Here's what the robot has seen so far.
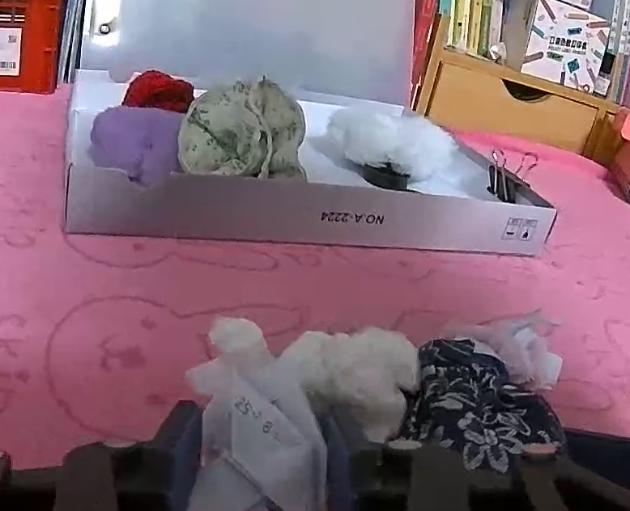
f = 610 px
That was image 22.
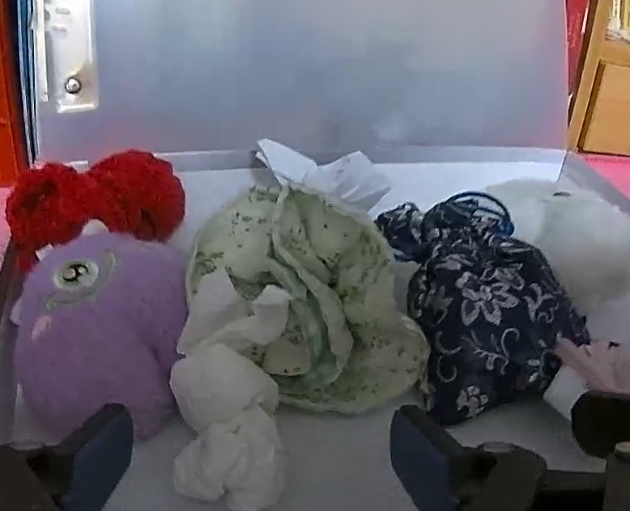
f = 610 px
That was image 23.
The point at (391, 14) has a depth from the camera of 326 millimetres.
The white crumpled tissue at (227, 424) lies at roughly 167 millimetres from the camera.
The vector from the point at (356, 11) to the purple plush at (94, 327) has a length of 232 millimetres.
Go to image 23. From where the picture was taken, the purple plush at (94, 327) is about 175 millimetres away.
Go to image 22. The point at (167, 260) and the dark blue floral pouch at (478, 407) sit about 160 millimetres from each other.
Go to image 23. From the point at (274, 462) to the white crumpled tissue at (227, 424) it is 17 millimetres.
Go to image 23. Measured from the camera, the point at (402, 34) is 330 millimetres away.
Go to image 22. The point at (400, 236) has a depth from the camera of 341 millimetres.
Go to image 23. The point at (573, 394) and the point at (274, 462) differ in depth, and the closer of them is the point at (274, 462).
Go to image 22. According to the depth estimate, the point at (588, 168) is 687 millimetres from the camera.
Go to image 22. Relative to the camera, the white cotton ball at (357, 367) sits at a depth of 177 millimetres.
